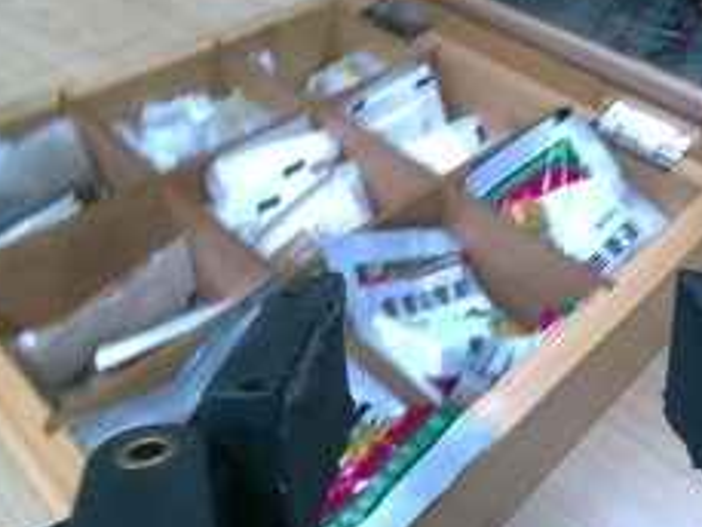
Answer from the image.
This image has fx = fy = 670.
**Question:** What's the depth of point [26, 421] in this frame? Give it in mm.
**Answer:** 175

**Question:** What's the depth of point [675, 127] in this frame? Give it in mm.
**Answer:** 240

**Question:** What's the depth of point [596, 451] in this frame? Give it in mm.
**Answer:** 236

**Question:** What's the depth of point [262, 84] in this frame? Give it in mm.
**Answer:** 296

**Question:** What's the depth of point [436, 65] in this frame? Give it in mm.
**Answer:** 305

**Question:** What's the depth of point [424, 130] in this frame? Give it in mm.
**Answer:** 296

